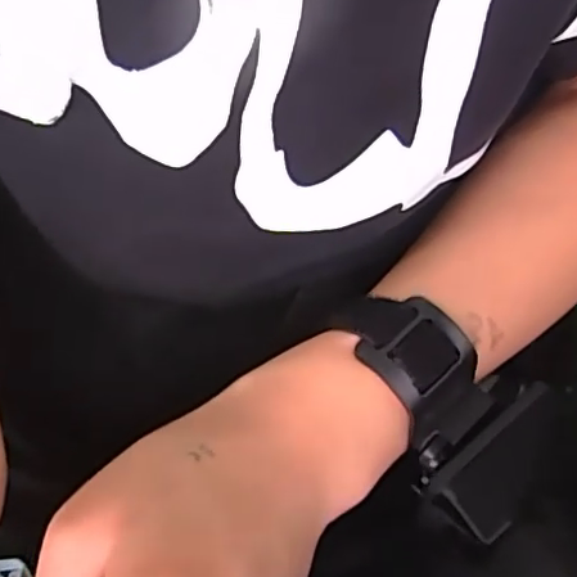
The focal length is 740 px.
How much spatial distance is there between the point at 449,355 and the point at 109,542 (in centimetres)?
12.6

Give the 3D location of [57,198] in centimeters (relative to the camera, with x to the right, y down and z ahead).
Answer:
(-9.1, -3.5, 29.4)

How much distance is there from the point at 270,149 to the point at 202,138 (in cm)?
6.5

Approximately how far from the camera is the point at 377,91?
233 millimetres

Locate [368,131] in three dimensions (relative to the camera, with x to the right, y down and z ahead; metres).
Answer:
(0.026, -0.051, 0.239)

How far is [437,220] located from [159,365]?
0.433 feet

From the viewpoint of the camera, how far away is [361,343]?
253 millimetres

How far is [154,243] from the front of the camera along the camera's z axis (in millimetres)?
282

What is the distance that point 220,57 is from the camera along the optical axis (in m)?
0.265

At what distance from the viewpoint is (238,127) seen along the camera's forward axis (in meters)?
0.264

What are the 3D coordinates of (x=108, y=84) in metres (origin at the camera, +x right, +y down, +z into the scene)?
(-0.067, -0.076, 0.280)

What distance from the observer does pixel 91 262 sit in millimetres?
289

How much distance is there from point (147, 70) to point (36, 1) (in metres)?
0.044

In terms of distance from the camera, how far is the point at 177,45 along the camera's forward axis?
26.3cm

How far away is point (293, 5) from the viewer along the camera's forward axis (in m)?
0.239

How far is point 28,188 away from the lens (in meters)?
0.298
